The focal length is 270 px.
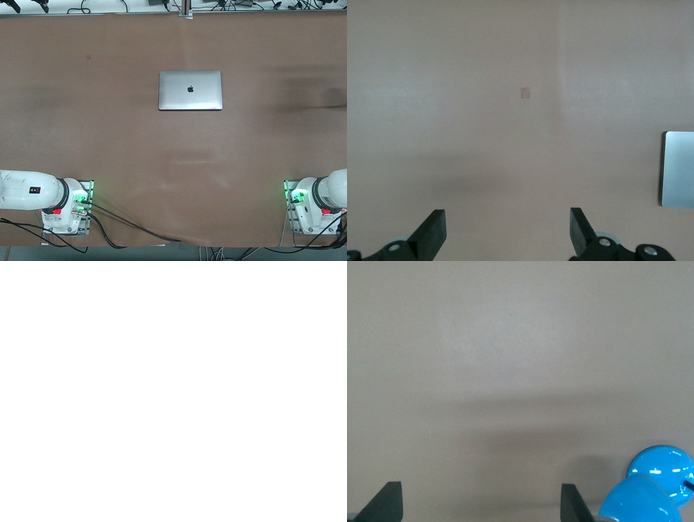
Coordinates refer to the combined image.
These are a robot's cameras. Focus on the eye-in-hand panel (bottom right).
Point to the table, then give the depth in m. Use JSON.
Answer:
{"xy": [487, 376], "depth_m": 0.537}

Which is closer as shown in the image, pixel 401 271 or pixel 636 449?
pixel 401 271

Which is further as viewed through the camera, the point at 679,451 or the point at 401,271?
the point at 679,451

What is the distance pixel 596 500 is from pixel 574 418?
0.18 metres

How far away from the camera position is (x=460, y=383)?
537 millimetres

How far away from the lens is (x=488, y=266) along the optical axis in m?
0.52

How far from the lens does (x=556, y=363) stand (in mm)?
540

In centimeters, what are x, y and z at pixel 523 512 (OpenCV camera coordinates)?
(0.5, 25.5, 57.0)

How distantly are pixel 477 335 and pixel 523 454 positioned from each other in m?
0.26

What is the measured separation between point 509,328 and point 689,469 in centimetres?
45.6

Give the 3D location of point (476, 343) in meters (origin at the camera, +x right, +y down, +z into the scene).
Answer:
(-0.087, -0.095, 0.530)

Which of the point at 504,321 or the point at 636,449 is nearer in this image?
the point at 504,321

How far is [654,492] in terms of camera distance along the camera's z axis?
0.35 metres

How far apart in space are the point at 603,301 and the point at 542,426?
0.27m

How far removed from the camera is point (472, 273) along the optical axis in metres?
0.52

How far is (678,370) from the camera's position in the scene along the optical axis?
0.55 meters

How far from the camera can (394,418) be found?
1.769ft

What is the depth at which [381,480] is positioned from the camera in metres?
0.55
